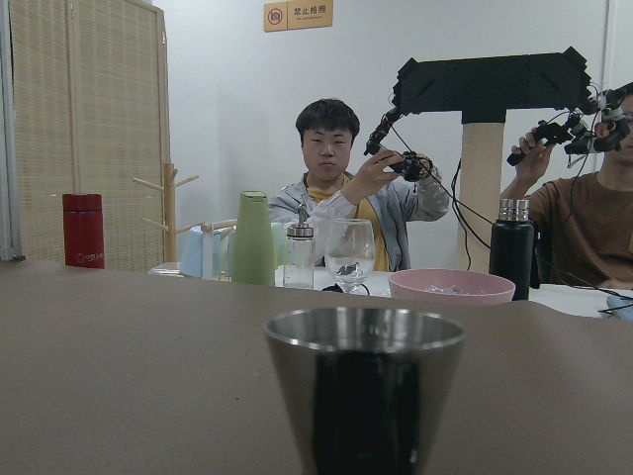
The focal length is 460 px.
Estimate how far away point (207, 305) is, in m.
0.556
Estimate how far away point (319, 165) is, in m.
1.405
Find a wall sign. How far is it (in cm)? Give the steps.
Location: (297, 15)
Edges: (263, 16), (332, 16)
Size in the image = 332 - 263 = 69 px
Physical size ≈ 39.7 cm
Distance from the camera = focal length * physical size / size in the image = 460 * 39.7 / 69 = 264.7 cm
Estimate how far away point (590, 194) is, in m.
1.485
